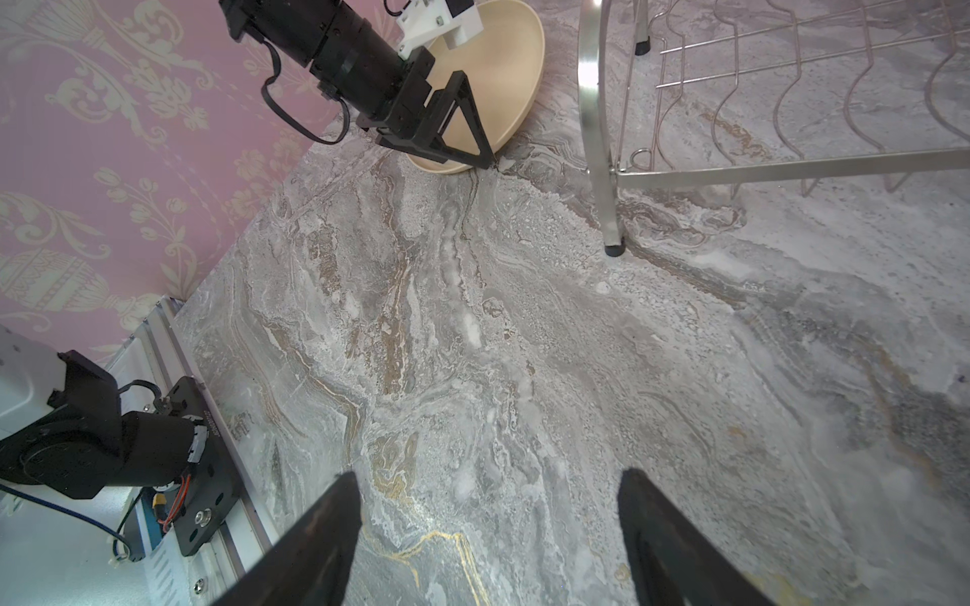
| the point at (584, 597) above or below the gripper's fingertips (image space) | Below. |
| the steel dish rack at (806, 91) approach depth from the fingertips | 24.6 cm. |
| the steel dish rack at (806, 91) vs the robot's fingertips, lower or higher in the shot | Higher. |
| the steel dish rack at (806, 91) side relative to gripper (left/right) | Right. |
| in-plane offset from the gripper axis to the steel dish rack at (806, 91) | 25.7 cm to the right, 10.2 cm up. |
